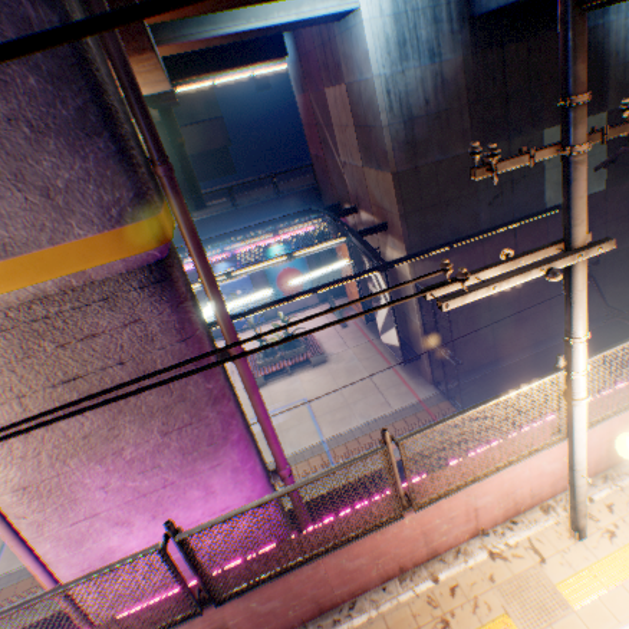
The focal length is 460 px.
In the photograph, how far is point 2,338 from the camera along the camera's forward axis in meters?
5.48

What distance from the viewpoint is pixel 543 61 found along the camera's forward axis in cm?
1526

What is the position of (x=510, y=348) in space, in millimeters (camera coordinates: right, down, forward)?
(8826, 1513, 19575)

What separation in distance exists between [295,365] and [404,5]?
1613 centimetres

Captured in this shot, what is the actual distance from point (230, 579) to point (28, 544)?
3467mm

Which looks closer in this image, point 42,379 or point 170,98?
point 42,379

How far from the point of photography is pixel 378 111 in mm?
14797

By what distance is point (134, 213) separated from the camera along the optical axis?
5.30m

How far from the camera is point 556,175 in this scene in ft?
55.8

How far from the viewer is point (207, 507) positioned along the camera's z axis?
22.9ft

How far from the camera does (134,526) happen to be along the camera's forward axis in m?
6.78

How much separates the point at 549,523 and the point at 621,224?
17533mm

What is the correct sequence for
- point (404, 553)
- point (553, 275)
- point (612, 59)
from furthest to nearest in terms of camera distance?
point (612, 59) → point (404, 553) → point (553, 275)

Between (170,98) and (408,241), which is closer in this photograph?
(408,241)

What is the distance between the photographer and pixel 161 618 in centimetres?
558

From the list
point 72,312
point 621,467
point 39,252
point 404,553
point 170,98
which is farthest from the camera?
point 170,98

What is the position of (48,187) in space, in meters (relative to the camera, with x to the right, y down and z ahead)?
(-2.62, -1.27, 4.99)

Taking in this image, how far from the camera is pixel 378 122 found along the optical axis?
49.6 ft

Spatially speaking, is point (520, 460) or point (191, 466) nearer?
point (520, 460)

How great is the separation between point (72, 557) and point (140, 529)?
0.90 m

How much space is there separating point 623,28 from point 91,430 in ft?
67.7

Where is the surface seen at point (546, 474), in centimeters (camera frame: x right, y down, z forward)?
(331, 227, 614)

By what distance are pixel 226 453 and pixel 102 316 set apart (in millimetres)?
2514
